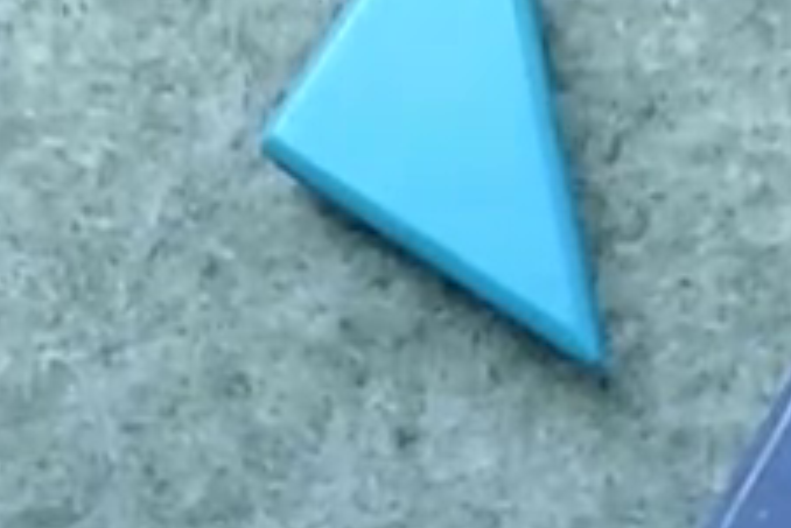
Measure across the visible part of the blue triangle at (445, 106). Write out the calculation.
Real size ≈ 2.4 cm
Edge pixels: (263, 142), (548, 86)
Apparent size = √((548 − 263)² + (142 − 86)²) = 290 px
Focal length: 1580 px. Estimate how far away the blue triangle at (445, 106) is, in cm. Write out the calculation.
Distance = focal length × real size ÷ apparent size = 1580 × 2.4 ÷ 290 = 13.1 cm
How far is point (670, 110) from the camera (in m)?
0.134
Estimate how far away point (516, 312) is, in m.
0.127
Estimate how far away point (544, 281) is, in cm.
12.6
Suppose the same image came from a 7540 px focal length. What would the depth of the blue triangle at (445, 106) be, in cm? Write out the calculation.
Distance = focal length × real size ÷ apparent size = 7540 × 2.4 ÷ 290 = 62.4 cm
